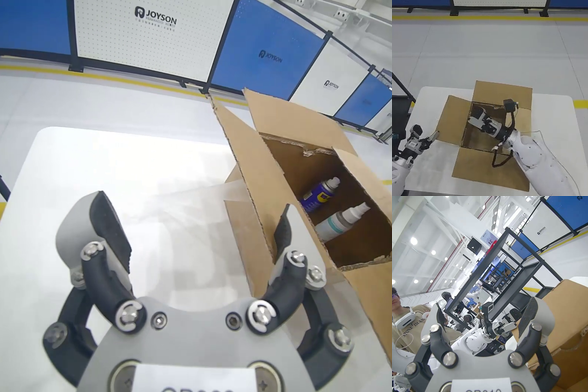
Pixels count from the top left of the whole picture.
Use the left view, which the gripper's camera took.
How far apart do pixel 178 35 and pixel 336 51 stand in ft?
7.592

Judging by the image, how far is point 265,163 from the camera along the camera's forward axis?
23.3 cm

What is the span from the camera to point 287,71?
2.437 m

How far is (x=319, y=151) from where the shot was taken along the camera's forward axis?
14.24 inches

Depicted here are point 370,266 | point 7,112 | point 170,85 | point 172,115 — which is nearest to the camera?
point 370,266

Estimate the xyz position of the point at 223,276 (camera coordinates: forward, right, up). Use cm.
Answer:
(30.2, 4.7, -13.9)

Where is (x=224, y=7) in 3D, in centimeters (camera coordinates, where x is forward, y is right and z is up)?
(168.0, 28.8, 193.3)

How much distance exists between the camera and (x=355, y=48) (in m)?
2.497

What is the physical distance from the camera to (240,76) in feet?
7.659

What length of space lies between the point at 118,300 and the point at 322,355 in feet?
0.263

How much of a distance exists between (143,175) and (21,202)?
0.209 m

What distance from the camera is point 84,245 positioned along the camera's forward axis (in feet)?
0.268

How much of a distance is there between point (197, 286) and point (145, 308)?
0.242 m

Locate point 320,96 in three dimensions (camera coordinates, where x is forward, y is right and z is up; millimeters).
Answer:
(2927, 2158, 1734)

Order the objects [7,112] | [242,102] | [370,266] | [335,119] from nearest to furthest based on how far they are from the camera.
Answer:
[370,266] → [7,112] → [242,102] → [335,119]

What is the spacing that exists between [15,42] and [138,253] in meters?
2.417

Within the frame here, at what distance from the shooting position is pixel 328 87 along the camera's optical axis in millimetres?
2824

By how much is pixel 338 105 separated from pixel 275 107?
13.444ft

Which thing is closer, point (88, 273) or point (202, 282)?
point (88, 273)

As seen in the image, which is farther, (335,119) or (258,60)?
(335,119)

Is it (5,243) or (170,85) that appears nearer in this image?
(5,243)

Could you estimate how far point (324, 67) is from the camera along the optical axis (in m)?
2.512

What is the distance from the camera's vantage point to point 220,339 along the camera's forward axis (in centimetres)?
5.6
